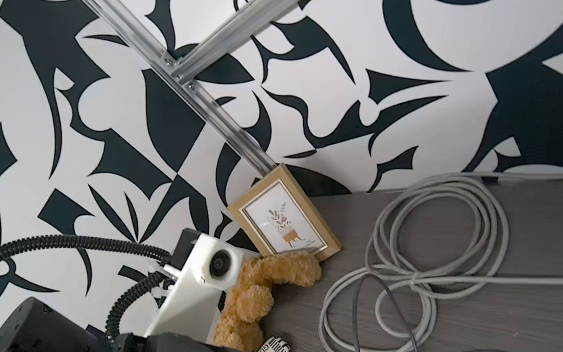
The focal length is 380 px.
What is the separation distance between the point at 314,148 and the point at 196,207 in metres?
0.27

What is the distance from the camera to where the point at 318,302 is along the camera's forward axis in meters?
0.70

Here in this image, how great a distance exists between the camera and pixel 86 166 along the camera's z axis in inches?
25.96

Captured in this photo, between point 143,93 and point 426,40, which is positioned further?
point 143,93

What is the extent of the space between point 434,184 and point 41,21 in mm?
716

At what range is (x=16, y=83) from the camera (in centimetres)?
60.2

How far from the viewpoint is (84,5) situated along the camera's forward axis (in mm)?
690

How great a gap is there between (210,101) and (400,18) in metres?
0.42

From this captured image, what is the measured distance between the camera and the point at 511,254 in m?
0.54

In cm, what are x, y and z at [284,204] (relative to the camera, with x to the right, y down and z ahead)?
(0.2, 5.6, 73.9)

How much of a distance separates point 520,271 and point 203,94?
2.017ft

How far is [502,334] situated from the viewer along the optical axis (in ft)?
1.58

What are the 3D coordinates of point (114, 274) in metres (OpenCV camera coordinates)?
(-0.318, 0.175, 0.672)

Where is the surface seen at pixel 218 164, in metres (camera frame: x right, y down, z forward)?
(-0.144, -0.020, 0.843)

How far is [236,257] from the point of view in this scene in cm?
26.7

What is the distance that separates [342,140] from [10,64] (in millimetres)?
580

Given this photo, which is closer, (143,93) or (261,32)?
(261,32)

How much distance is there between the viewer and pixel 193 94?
794 millimetres

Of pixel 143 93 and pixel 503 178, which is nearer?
pixel 503 178

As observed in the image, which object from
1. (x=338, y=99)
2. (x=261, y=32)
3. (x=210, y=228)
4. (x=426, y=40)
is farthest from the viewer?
(x=210, y=228)

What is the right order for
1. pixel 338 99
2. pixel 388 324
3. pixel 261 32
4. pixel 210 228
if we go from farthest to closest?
pixel 210 228, pixel 338 99, pixel 261 32, pixel 388 324

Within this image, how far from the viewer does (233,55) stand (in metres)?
0.69

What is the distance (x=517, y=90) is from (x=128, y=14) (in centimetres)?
62.6
